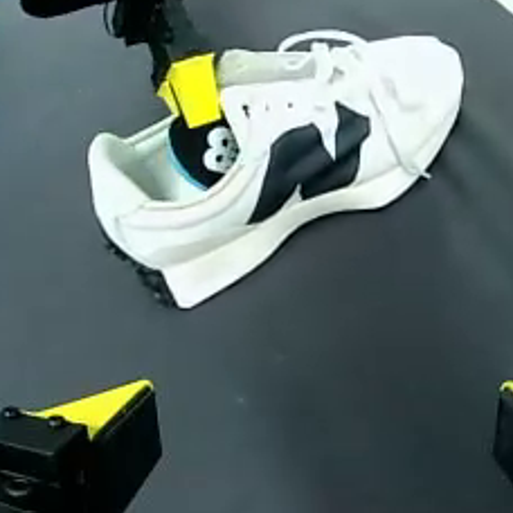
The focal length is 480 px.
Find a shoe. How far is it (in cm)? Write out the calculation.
Pixel: (340, 122)
Opposite edges: (234, 53), (319, 216)
Apparent size = √((319 − 234)² + (216 − 53)²) = 184 px
True size ≈ 12.2 cm
Depth = focal length × true size / apparent size = 480 × 12.2 / 184 = 31.8 cm
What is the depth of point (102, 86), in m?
0.470
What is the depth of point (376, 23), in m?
0.466
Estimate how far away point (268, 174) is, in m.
0.275
